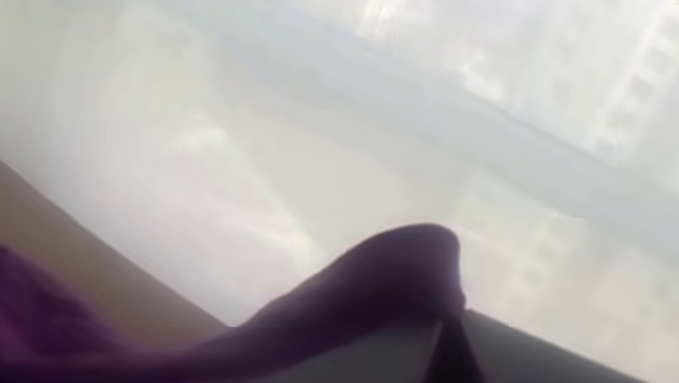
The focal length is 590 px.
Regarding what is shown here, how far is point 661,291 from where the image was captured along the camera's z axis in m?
0.55

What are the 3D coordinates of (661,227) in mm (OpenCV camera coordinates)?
(321, 39, 525)

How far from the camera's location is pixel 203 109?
69.8 centimetres

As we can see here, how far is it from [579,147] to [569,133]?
17 mm

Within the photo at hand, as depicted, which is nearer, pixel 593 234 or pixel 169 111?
pixel 593 234

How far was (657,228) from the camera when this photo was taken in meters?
0.53

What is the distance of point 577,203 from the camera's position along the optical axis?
0.56 meters

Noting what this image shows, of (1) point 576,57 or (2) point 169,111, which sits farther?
(2) point 169,111

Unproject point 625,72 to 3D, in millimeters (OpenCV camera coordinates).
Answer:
(265, -113, 494)

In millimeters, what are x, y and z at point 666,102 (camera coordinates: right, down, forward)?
(305, -84, 485)

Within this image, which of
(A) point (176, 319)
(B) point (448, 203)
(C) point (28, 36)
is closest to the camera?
(A) point (176, 319)

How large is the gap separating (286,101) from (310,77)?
4.2cm

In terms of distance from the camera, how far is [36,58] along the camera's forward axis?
31.02 inches

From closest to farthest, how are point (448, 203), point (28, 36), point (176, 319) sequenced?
1. point (176, 319)
2. point (448, 203)
3. point (28, 36)

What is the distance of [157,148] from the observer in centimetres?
74.5

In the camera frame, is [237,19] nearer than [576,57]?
No

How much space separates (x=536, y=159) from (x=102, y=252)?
432mm

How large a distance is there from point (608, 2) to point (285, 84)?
13.87 inches

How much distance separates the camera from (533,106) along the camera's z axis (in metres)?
0.54

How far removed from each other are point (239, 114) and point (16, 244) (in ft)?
1.00

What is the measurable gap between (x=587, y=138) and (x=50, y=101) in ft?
2.42

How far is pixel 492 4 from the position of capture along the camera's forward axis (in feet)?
1.73

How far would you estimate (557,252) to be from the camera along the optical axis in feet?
1.91
